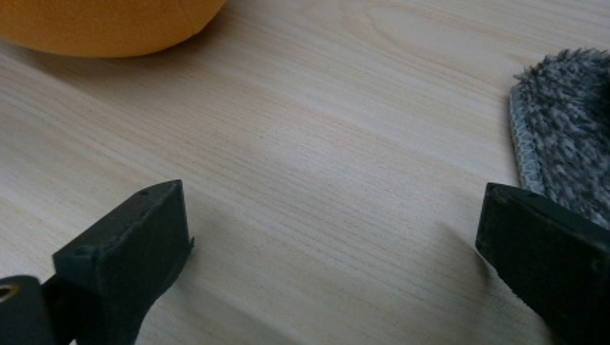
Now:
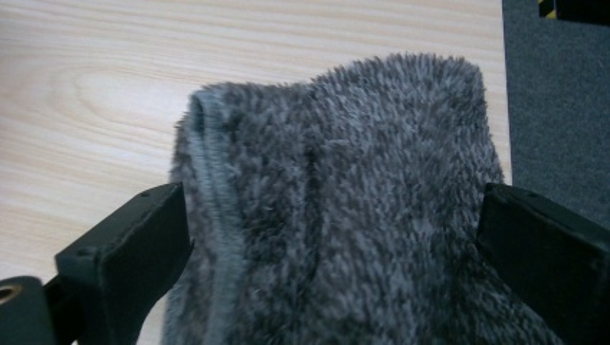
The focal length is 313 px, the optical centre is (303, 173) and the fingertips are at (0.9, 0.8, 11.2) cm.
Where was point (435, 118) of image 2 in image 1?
out of view
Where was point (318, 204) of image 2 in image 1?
out of view
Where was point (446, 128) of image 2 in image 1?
out of view
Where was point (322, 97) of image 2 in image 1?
out of view
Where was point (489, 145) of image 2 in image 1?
out of view
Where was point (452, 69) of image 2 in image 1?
out of view
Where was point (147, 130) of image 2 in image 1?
[449, 69]
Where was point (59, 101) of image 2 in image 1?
[354, 26]
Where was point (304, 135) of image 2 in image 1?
out of view
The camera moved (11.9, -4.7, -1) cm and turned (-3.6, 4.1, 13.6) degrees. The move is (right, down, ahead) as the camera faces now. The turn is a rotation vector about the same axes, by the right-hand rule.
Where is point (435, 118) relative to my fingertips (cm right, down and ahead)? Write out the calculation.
Same point in image 1: out of view, so can't triangulate
Depth by eye ≈ 10.9 cm
Right of the camera = (x - centre x) · depth / focal length = (435 - 303) · 10.9 / 313 = 4.6 cm
Down from the camera = (y - centre y) · depth / focal length = (118 - 173) · 10.9 / 313 = -1.9 cm
From the fingertips = (right, down, depth) - fingertips = (4.6, -1.9, 10.9) - (0.9, 0.8, 11.2) = (3.7, -2.7, -0.3) cm
Is that point where the fingertips would close? no
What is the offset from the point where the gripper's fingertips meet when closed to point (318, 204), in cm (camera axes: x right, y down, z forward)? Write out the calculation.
Same point in image 1: out of view, so can't triangulate
Depth by eye ≈ 9.6 cm
Right of the camera = (x - centre x) · depth / focal length = (318 - 303) · 9.6 / 313 = 0.5 cm
Down from the camera = (y - centre y) · depth / focal length = (204 - 173) · 9.6 / 313 = 1.0 cm
From the fingertips = (right, down, depth) - fingertips = (0.5, 1.0, 9.6) - (0.9, 0.8, 11.2) = (-0.4, 0.2, -1.6) cm
Is that point where the fingertips would close? yes
